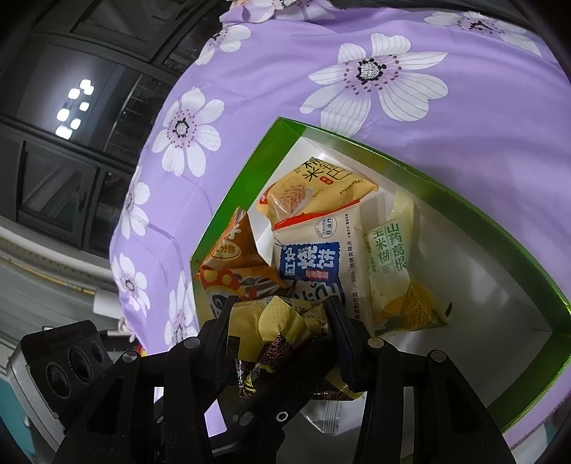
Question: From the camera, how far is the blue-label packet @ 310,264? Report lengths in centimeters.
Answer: 14 cm.

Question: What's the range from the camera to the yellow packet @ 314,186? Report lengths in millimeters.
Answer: 180 mm.

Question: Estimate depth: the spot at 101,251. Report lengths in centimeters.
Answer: 117 cm.

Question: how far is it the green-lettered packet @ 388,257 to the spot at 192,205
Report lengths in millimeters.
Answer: 505 mm.

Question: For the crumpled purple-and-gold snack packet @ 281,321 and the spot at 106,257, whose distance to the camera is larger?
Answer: The spot at 106,257.

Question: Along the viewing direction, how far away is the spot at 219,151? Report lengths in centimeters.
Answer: 46 cm.

